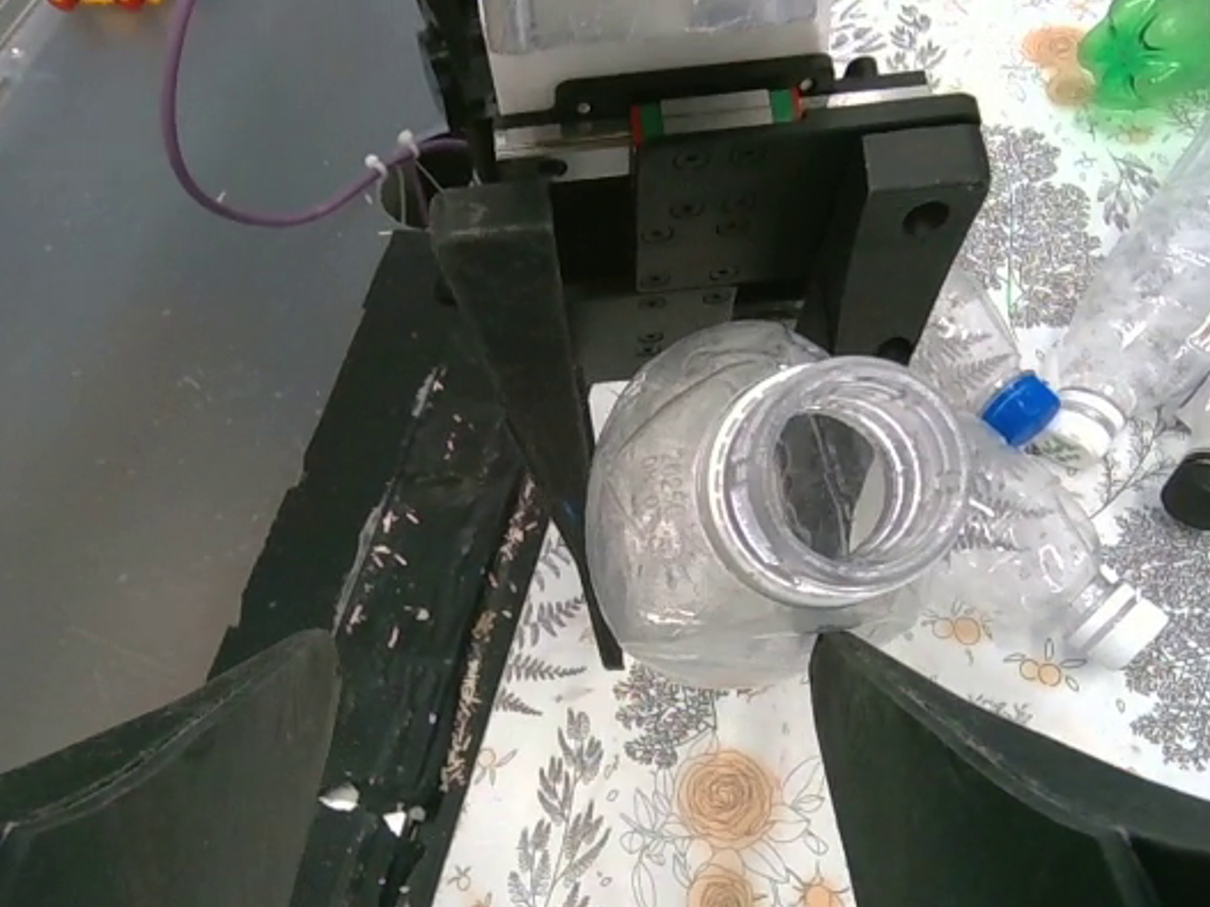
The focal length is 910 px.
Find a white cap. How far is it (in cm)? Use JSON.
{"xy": [1128, 621], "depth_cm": 33.6}
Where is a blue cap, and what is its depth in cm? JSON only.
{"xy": [1027, 402], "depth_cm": 39.2}
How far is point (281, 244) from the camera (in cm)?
56.9
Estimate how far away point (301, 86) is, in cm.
64.5
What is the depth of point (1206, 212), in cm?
40.1
